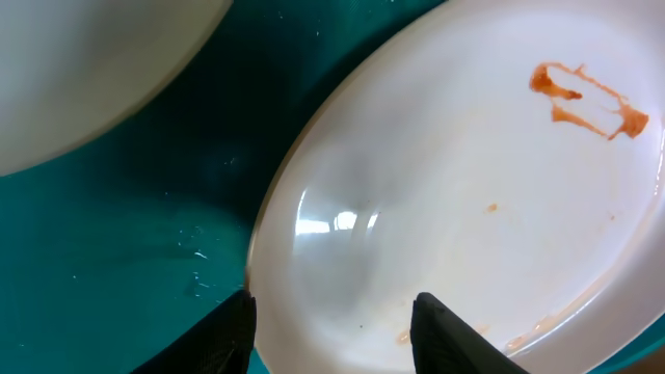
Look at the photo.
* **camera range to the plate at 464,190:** 121 millimeters.
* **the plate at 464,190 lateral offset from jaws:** Right by 48 millimeters.
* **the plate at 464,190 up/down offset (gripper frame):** Up by 18 millimeters.
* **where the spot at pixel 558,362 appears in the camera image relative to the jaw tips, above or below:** Below.
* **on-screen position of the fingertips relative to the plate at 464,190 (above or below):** Below.
